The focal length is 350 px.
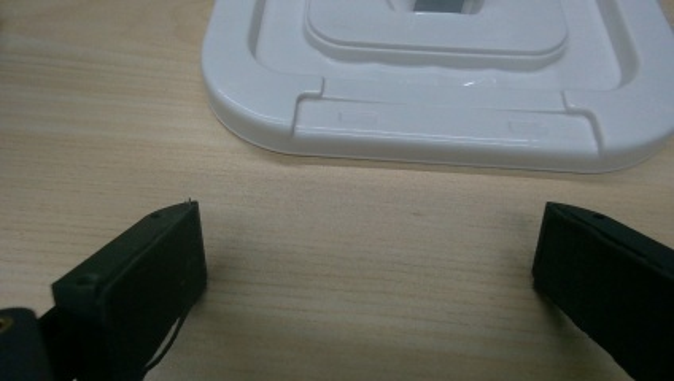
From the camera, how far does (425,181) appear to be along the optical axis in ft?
0.358

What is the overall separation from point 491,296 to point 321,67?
0.303ft

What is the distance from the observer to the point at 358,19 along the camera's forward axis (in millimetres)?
128

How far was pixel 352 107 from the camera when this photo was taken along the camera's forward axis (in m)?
0.110

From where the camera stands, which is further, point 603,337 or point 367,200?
point 367,200

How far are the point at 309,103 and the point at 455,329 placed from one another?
7.8 centimetres

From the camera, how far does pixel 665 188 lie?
0.355 feet

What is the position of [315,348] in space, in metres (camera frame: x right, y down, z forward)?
(-0.005, 0.040, 0.087)

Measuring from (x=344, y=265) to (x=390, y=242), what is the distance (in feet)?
0.050

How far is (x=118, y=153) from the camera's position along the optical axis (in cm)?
11.5

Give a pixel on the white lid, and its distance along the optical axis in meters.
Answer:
(445,119), 0.108 meters

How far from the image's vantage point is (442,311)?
91 mm

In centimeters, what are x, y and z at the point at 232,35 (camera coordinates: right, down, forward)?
(-3.7, -5.5, 12.3)

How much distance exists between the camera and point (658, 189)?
108 mm

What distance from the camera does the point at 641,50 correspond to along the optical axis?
0.119 meters

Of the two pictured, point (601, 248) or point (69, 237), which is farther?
point (69, 237)

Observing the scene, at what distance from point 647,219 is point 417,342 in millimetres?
80

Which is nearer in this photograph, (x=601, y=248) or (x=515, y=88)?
(x=601, y=248)
